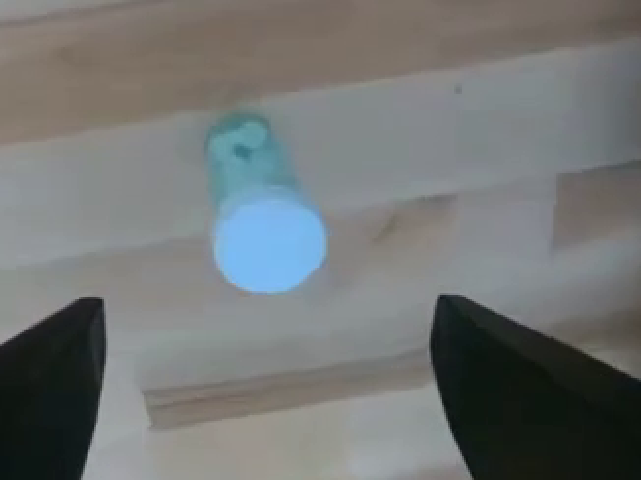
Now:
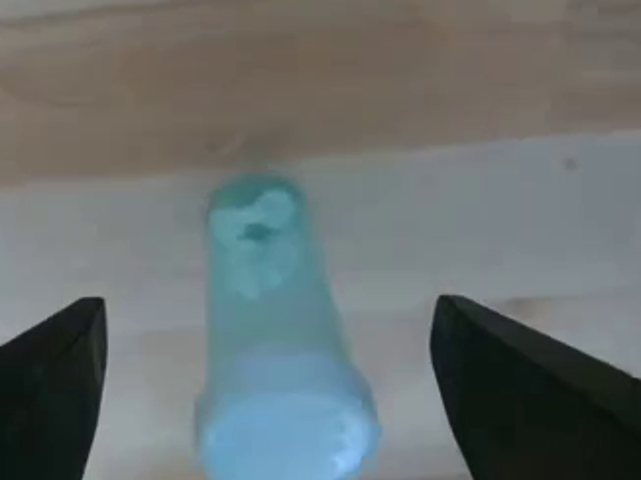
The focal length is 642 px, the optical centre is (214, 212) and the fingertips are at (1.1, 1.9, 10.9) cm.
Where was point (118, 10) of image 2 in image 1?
[137, 2]
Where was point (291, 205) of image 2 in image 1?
[264, 130]
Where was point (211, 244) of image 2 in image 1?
[211, 163]
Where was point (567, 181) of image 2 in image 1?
[454, 104]
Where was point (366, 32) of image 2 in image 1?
[301, 6]
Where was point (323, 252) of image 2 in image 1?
[292, 162]
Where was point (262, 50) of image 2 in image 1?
[235, 22]
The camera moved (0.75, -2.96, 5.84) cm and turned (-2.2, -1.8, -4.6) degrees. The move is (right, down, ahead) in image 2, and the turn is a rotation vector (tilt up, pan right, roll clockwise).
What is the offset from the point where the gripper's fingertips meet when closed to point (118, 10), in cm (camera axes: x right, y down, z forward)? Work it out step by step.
In image 1: (137, 2)
Lens distortion: small
With the camera's turn undone = (137, 2) rotated by (2.2, 1.8, 4.6) degrees = (175, -30)
Disparity in x = 175 - 118 = 57 px
Pixels from centre = 175 - 214 = -39 px
Depth = (focal length * move right - pixels from centre * move ahead) / disparity = (642 * 0.75 - (-39) * 5.84) / 57 = (481.5 - (-227.76)) / 57 = 709.26 / 57 = 12.4 cm
Right of the camera = (x - centre x) * depth / focal length = (118 - 214) * 12.4 / 642 = -1.9 cm
Down from the camera = (y - centre y) * depth / focal length = (10 - 212) * 12.4 / 642 = -3.9 cm
Offset = (right, down, depth) - fingertips = (-1.9, -3.9, 12.4) - (1.1, 1.9, 10.9) = (-3.0, -5.8, 1.5) cm
If I closed now, would that point be between the fingertips? no
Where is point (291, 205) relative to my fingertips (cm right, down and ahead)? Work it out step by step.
In image 1: (264, 130)
Lens distortion: small
With the camera's turn undone = (264, 130) rotated by (2.2, 1.8, 4.6) degrees = (292, 110)
Disparity in y = 110 - 205 = -95 px
Pixels from centre = 110 - 212 = -102 px
Depth = (focal length * move down - pixels from centre * move ahead) / disparity = (642 * (-2.96) - (-102) * 5.84) / (-95) = (-1900.32 - (-595.68)) / (-95) = -1304.64 / (-95) = 13.7 cm
Right of the camera = (x - centre x) * depth / focal length = (291 - 214) * 13.7 / 642 = 1.6 cm
Down from the camera = (y - centre y) * depth / focal length = (205 - 212) * 13.7 / 642 = -0.1 cm
Offset = (right, down, depth) - fingertips = (1.6, -0.1, 13.7) - (1.1, 1.9, 10.9) = (0.5, -2.0, 2.8) cm
If I closed now, would that point be between the fingertips? no
